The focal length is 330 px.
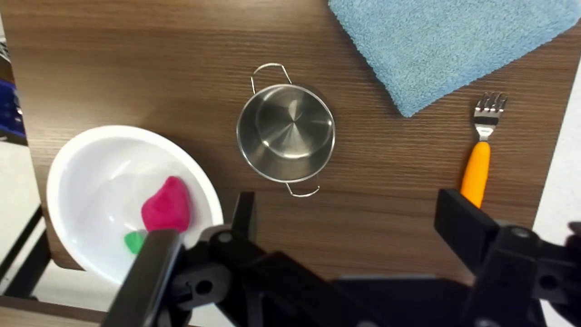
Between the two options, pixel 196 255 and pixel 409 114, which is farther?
pixel 409 114

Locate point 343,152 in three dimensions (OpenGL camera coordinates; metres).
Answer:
(0.059, 0.014, -0.380)

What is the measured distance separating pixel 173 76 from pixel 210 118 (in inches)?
2.49

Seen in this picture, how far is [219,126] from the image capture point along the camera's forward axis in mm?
396

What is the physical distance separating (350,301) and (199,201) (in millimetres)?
375

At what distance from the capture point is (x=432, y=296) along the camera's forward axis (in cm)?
8.9

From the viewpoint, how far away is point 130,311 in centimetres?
8.0

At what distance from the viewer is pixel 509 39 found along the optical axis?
1.032ft

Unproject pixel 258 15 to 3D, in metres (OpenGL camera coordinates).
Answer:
(-0.035, 0.158, -0.351)

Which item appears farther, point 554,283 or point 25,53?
point 25,53

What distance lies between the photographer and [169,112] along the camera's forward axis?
401mm

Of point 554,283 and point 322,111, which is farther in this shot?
point 322,111

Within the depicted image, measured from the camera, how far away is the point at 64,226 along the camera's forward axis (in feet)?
1.358

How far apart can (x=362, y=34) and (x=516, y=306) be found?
287 millimetres

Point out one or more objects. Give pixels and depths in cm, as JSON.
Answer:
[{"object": "fork", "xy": [481, 159], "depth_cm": 34.5}, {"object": "white bowl", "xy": [91, 195], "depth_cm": 43.5}, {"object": "silver pot", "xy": [286, 133], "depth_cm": 38.2}]

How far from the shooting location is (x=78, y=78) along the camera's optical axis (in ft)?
1.341

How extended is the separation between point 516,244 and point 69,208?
18.41 inches

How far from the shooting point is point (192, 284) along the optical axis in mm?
109
